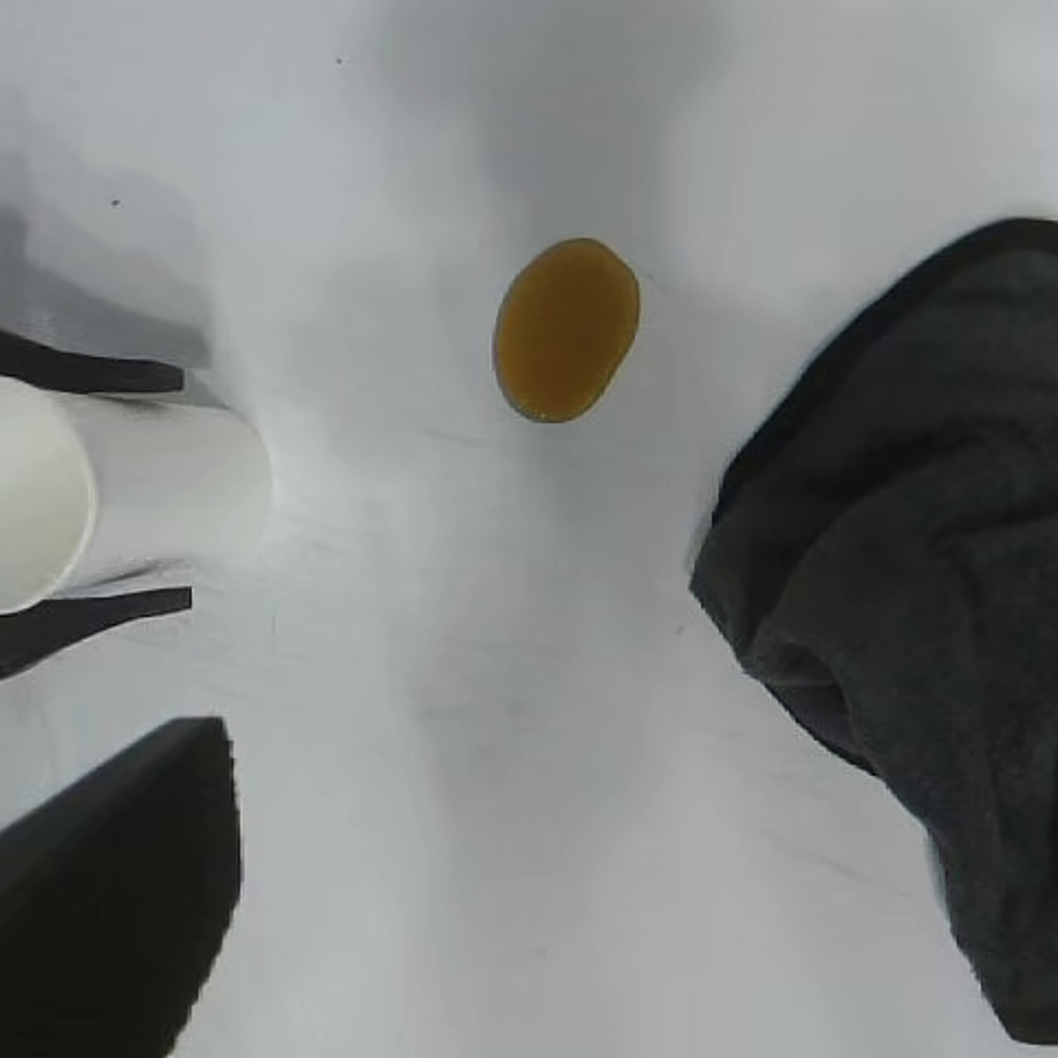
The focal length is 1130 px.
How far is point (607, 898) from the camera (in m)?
0.322
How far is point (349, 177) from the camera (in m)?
0.356
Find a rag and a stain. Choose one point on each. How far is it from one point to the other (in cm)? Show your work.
Rag: pixel (1037, 554), depth ≈ 26.6 cm
Stain: pixel (567, 329), depth ≈ 32.4 cm
Difference in the image plane ≈ 12.9 cm
Depth difference = 32.4 − 26.6 = 5.8 cm
Distance = √(difference in the image plane² + depth difference²) = √(12.9² + 5.8²) = 14.1 cm
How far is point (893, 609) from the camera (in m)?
0.258
